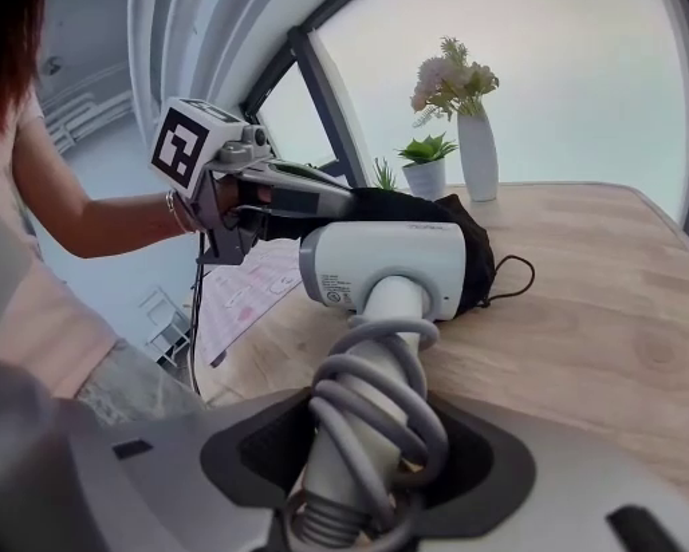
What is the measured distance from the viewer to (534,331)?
123 mm

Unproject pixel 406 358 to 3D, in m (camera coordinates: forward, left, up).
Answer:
(0.085, -0.028, -0.038)

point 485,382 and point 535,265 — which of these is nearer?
point 485,382

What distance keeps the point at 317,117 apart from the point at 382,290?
1499mm

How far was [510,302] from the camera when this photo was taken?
0.516ft

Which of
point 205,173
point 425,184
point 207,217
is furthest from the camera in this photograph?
point 425,184

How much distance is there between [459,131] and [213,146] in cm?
42.1

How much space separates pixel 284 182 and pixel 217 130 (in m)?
0.07

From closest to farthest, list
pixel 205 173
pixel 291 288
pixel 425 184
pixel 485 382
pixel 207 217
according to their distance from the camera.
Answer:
1. pixel 485 382
2. pixel 205 173
3. pixel 207 217
4. pixel 291 288
5. pixel 425 184

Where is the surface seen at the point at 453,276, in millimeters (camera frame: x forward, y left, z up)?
(118, -69, 0)

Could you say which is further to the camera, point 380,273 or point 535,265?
point 535,265

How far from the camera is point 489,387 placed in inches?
4.35

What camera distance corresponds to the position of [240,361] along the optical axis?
10.20 inches

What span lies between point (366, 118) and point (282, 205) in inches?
46.44

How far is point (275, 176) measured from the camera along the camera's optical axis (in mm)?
161

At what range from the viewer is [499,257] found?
0.21 metres

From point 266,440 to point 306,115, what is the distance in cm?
165.4

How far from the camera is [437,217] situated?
15.8 centimetres

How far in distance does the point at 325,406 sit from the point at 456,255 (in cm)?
11.4

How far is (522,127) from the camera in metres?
0.52

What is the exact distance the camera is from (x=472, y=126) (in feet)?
0.96

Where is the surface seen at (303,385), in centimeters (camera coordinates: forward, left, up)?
(18.5, 4.3, -10.8)

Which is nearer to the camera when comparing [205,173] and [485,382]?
[485,382]
